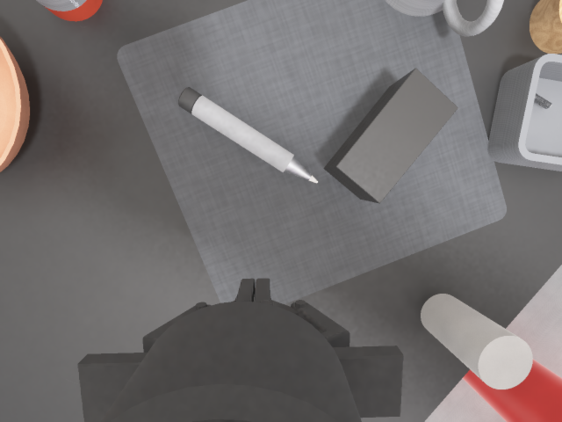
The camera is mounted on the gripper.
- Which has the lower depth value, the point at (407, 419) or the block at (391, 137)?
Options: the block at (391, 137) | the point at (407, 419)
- the block at (391, 137)
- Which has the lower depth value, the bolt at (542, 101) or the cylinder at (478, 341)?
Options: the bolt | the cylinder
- the cylinder
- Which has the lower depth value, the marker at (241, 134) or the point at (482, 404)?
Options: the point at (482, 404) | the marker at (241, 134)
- the marker at (241, 134)
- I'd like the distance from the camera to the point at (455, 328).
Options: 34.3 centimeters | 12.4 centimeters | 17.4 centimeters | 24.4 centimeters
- 24.4 centimeters
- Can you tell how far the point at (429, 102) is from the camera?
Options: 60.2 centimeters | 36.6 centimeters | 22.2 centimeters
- 22.2 centimeters
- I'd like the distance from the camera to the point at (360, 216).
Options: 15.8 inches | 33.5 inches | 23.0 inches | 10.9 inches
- 10.9 inches
